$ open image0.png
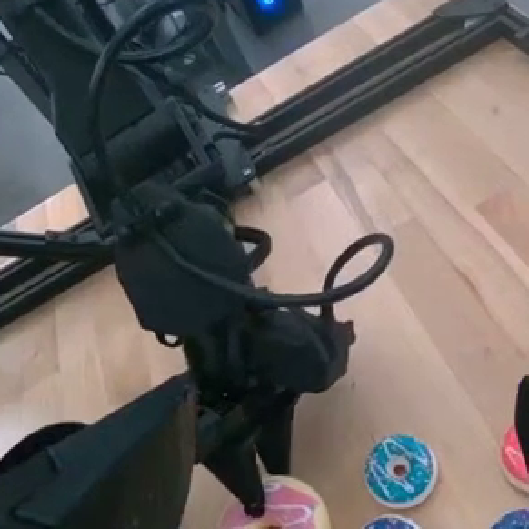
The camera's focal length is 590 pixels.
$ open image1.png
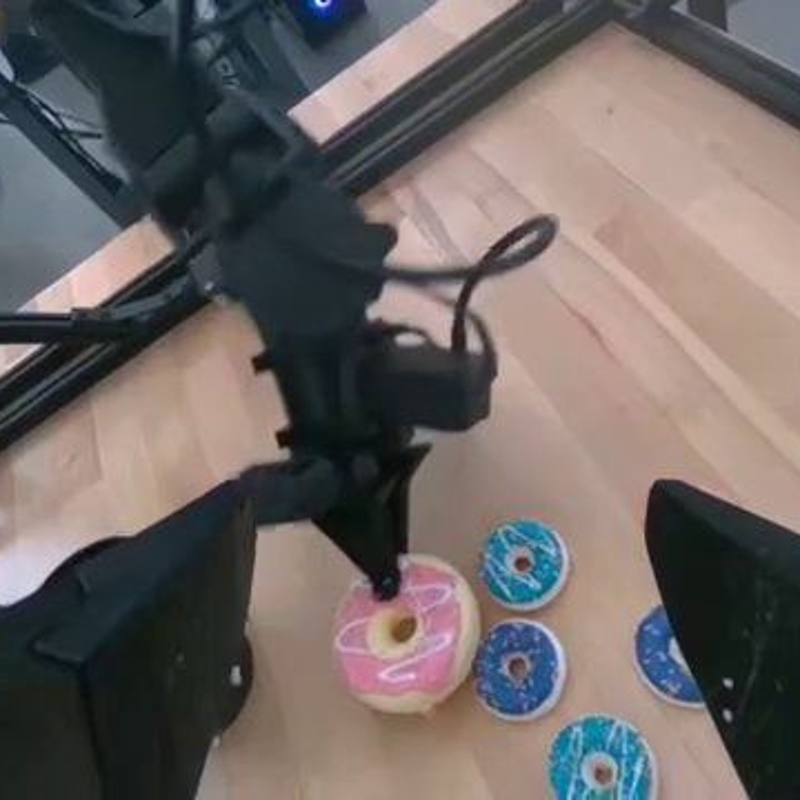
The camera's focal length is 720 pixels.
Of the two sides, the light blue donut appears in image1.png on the right.
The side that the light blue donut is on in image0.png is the right.
